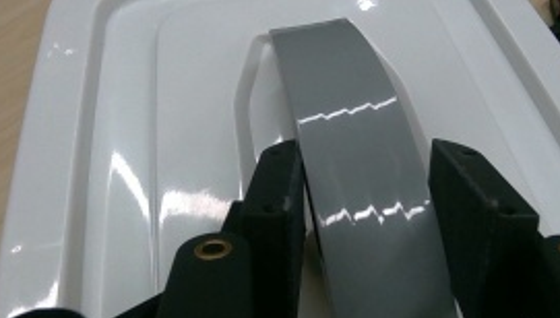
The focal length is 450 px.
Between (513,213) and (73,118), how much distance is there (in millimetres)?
123

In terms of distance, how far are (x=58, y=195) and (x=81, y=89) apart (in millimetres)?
44

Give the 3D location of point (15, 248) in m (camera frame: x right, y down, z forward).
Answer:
(-0.058, 0.020, 0.106)

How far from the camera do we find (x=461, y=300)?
79 mm

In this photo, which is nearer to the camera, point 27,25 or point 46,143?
point 46,143

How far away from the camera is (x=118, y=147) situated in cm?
15.1

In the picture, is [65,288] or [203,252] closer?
[203,252]

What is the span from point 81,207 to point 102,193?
1.1 centimetres

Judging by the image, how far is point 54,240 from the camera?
0.356ft

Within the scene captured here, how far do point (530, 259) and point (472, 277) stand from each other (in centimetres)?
1.1

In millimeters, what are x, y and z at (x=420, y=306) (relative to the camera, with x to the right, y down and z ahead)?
(27, 28, 82)

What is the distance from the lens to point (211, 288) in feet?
0.209

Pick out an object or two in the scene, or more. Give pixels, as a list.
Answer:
- grey carry handle (346, 116)
- lid (129, 106)

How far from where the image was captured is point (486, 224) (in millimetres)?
70

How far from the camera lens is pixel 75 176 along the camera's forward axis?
12.7cm

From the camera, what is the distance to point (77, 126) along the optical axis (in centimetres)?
13.7

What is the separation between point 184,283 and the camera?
6.5 cm

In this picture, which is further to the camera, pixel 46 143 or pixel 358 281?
pixel 46 143
